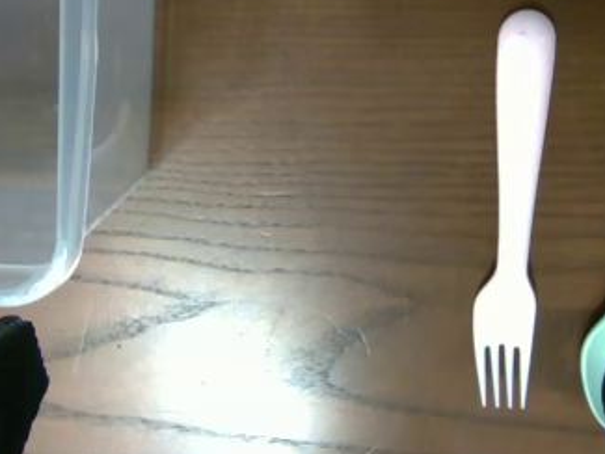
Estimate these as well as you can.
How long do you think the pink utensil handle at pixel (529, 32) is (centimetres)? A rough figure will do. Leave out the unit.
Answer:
10
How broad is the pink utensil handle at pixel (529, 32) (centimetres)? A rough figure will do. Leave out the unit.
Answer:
2
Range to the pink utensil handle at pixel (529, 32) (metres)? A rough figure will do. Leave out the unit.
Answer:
0.23
